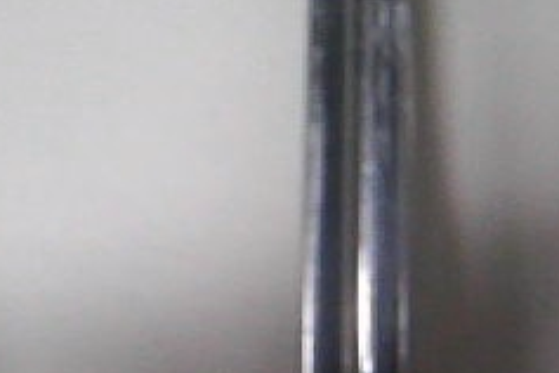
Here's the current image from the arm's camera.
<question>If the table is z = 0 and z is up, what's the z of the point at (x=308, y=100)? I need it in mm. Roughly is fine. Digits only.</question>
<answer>0</answer>
